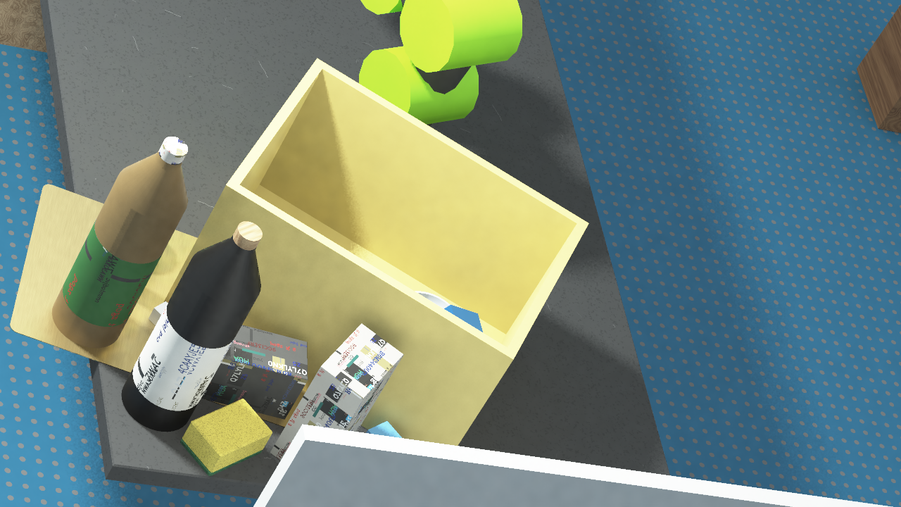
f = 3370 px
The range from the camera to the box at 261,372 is 4.04 m.
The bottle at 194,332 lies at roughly 3.89 m from the camera.
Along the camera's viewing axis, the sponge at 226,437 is 3.98 m out.
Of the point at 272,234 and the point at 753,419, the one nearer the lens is the point at 272,234.
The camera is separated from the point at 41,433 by 5.20 m.
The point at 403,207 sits 4.31 m from the camera.
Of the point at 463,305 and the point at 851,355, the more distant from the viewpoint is the point at 851,355.
